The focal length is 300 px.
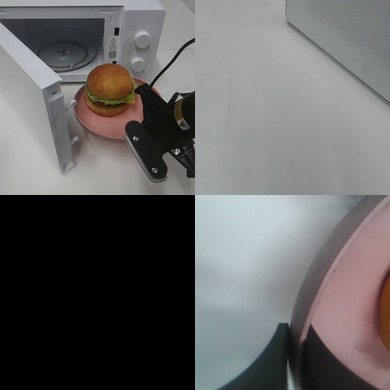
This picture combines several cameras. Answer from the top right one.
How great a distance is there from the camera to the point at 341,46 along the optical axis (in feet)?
1.50

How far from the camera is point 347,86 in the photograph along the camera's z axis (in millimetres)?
466

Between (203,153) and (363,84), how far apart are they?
0.25 meters

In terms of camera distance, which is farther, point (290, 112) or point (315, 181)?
point (290, 112)

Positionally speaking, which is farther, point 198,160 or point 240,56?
point 240,56

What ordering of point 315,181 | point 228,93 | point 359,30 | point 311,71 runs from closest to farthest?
1. point 315,181
2. point 359,30
3. point 228,93
4. point 311,71

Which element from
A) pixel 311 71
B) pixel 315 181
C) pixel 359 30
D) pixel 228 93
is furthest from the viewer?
pixel 311 71

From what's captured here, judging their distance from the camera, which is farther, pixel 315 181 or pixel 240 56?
pixel 240 56

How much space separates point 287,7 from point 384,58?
19.4 centimetres

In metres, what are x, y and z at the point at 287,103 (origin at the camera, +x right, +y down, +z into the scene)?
(-0.007, 0.009, 0.441)

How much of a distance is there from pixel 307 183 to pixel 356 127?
105 millimetres

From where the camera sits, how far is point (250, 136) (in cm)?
40.7

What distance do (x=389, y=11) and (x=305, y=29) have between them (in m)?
0.18

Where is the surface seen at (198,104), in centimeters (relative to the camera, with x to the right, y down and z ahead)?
(-13.2, 1.0, 43.1)

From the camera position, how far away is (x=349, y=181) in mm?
380

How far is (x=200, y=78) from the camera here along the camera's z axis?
1.502 ft

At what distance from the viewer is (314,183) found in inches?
14.83

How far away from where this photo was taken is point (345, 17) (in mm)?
415

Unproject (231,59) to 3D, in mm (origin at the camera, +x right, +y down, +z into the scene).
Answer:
(-98, -61, 484)

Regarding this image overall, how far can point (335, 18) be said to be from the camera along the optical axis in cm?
43.1

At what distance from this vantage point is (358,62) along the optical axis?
1.478ft

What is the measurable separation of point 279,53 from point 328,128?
0.506ft

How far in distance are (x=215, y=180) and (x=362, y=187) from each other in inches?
6.83
